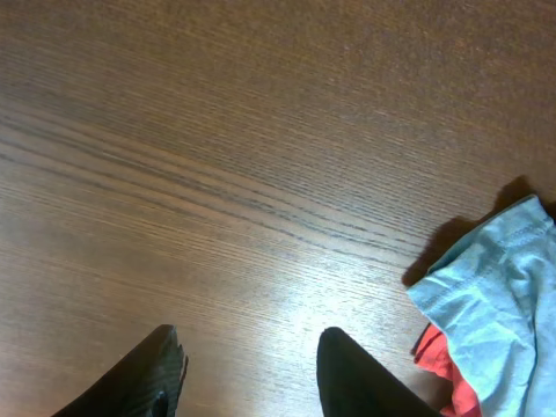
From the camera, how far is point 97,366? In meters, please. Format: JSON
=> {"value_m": 0.293}
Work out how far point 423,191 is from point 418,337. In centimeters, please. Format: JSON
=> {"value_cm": 12.3}
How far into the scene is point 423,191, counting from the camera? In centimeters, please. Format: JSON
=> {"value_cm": 24.8}
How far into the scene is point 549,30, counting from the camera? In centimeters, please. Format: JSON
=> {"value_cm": 21.3}
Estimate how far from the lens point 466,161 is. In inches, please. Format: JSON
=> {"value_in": 9.5}
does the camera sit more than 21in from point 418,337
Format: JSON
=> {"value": false}
